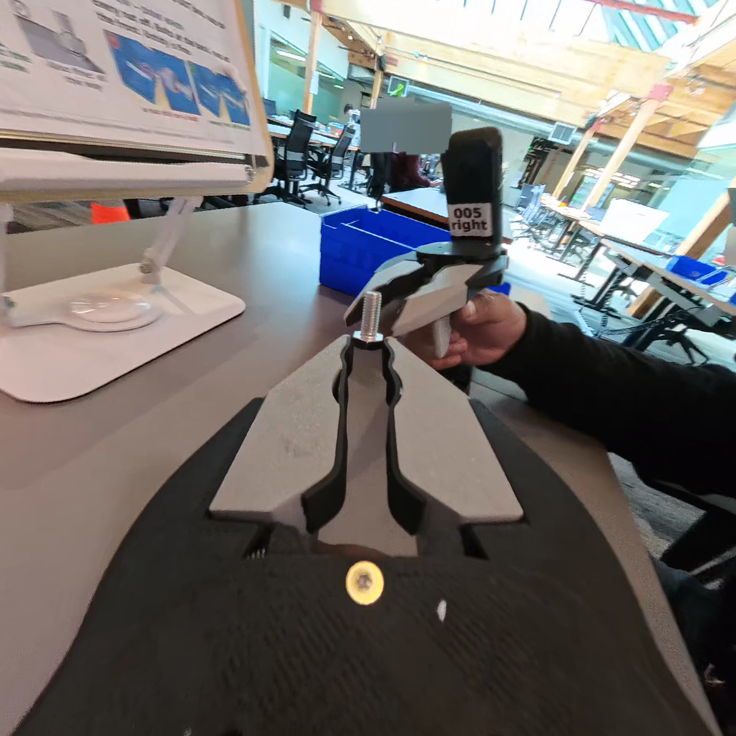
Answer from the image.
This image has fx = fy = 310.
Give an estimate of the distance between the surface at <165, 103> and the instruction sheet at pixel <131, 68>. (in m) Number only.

0.024

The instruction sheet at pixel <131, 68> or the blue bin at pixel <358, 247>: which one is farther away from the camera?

blue bin

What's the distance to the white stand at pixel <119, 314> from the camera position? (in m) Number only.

0.302

